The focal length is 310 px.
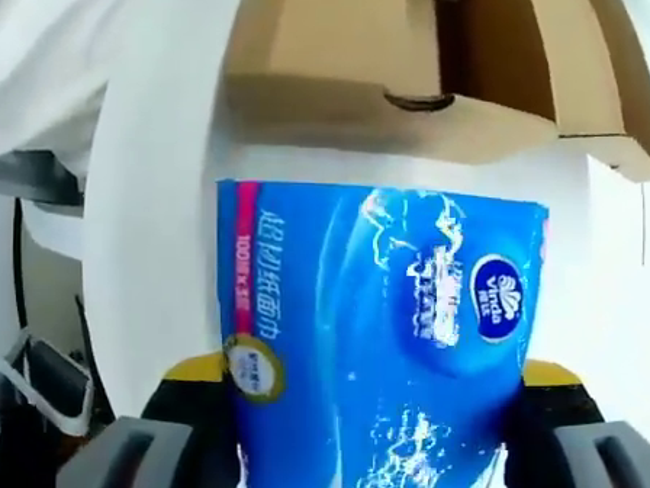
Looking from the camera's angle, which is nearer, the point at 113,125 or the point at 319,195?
the point at 319,195

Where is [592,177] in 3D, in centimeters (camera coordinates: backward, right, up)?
(-20.9, 25.9, 6.1)

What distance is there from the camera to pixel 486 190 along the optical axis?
20.0 centimetres

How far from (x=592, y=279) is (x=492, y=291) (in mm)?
264

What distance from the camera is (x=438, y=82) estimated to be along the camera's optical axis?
19.0 cm

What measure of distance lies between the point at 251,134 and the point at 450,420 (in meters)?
0.19

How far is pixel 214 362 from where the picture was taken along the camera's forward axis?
0.10 meters

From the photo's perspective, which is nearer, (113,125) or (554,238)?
(113,125)

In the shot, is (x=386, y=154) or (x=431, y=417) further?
(x=386, y=154)

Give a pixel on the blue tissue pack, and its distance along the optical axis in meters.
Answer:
(383, 349), 0.064 meters

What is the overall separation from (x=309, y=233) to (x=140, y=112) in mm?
201

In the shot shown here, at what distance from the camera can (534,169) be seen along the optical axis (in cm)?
20.3

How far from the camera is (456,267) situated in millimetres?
65

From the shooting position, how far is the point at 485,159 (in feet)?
0.58

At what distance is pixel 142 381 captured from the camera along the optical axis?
0.19 m

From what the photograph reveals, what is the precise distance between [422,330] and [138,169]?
0.682ft

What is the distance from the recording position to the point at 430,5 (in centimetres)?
18.8

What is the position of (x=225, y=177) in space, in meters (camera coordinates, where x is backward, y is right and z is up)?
(-0.188, -0.065, 0.042)
